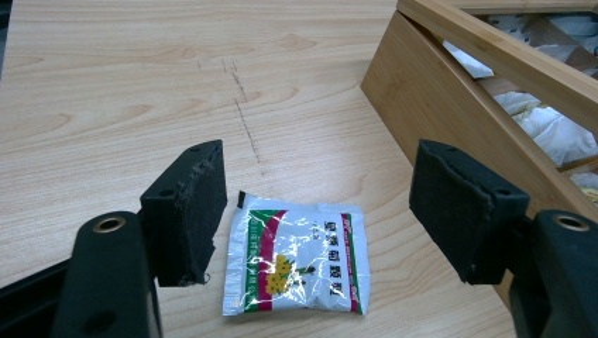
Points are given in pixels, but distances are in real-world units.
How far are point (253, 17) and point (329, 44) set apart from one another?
83 mm

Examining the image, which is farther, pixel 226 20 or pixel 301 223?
pixel 226 20

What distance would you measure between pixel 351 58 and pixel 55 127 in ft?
0.822

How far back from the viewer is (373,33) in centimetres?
34.1

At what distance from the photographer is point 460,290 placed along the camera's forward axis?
188 mm

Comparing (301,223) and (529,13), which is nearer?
(301,223)

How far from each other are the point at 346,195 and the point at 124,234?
0.528 feet

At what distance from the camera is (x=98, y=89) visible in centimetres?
22.1

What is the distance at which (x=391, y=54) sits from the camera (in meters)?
0.236

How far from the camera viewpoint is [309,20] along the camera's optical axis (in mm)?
330

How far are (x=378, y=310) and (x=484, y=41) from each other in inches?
6.38

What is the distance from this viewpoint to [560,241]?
0.198 ft

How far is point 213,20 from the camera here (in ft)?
0.969

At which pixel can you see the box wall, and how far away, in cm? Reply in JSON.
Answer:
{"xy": [429, 106], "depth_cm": 21.2}

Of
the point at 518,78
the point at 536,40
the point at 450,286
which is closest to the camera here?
the point at 518,78

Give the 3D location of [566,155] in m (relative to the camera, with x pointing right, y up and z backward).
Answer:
(0.162, 0.008, -0.185)

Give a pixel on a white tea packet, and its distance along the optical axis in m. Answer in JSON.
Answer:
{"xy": [296, 257], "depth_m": 0.170}

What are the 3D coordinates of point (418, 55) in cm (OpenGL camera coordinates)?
(8.3, 8.0, -21.3)

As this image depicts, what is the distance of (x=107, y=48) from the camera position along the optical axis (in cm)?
24.6
